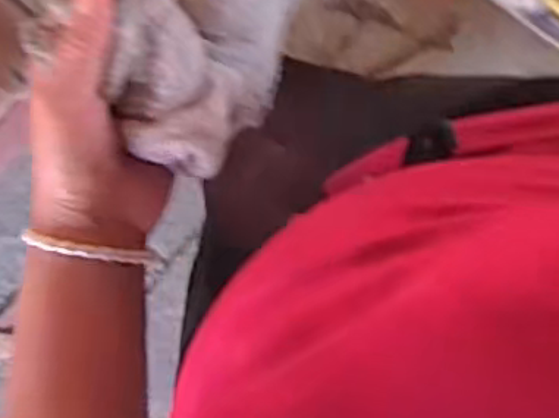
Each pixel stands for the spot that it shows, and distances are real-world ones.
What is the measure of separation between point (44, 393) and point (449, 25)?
3.166ft

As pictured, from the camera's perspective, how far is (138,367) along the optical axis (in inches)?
16.59

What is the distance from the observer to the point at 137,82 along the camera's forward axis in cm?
38.5

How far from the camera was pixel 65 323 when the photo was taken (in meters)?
0.394

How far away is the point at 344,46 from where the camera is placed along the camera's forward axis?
4.067 ft

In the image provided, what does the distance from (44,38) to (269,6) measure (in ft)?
0.330

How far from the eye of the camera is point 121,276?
1.329ft

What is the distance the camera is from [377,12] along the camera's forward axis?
1248mm

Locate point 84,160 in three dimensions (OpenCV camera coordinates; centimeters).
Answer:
(-8.5, -2.1, 38.2)

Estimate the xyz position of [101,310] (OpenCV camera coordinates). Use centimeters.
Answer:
(-8.0, 4.6, 40.1)

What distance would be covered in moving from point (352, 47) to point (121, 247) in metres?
0.889

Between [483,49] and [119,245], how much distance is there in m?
0.933

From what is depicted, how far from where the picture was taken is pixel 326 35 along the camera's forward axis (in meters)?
1.236

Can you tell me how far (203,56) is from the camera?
1.273ft

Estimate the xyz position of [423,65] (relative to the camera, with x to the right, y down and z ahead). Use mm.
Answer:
(192, -195, 1236)

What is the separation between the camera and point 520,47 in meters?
1.225
